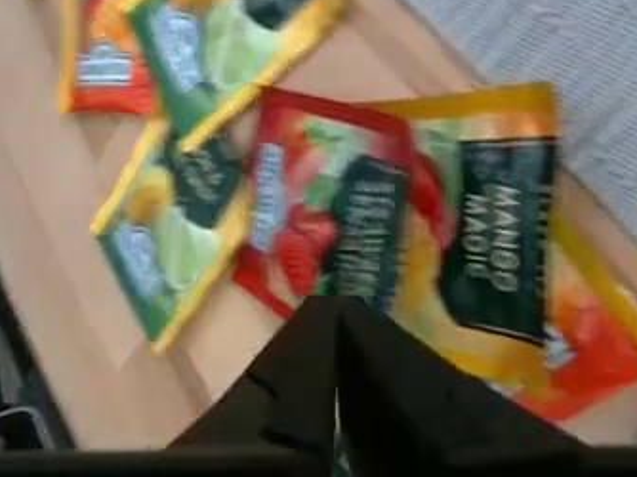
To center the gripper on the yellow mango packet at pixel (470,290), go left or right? right
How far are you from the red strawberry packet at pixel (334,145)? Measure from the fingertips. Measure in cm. 7.7 centimetres
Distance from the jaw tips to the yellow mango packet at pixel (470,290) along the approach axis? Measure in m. 0.035 metres
